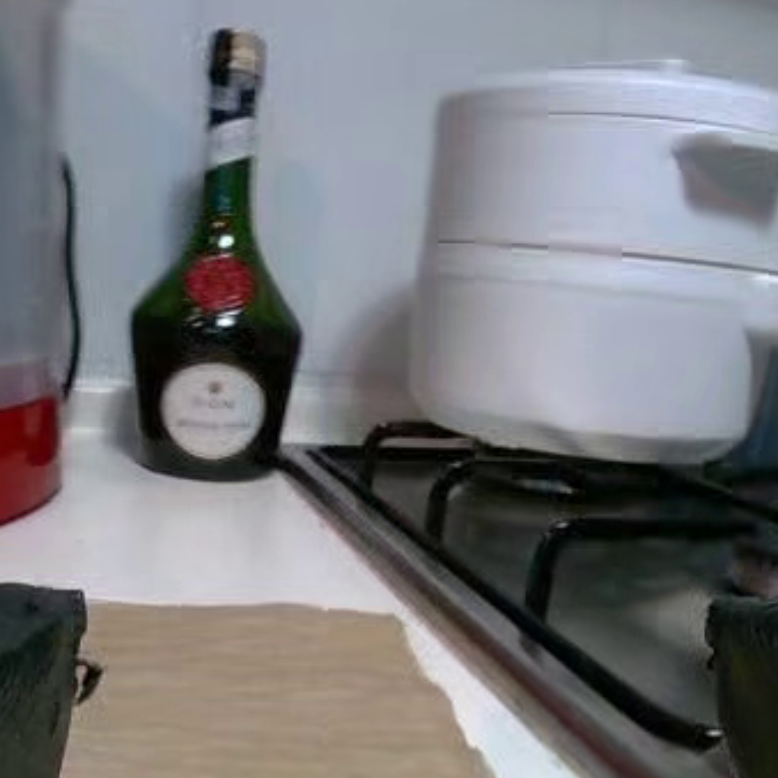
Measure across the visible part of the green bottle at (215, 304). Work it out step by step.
True span ≈ 24.3 cm
Opposite edges: (215, 37), (215, 478)
Span in the image = 478 − 37 = 441 px
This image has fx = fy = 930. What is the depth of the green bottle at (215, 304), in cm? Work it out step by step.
Depth = focal length × true span / span in the image = 930 × 24.3 / 441 = 51.2 cm
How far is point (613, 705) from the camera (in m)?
0.273
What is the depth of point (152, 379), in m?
0.531
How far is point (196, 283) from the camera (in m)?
0.518
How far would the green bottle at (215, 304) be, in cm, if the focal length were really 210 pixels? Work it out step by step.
Depth = focal length × true span / span in the image = 210 × 24.3 / 441 = 11.6 cm
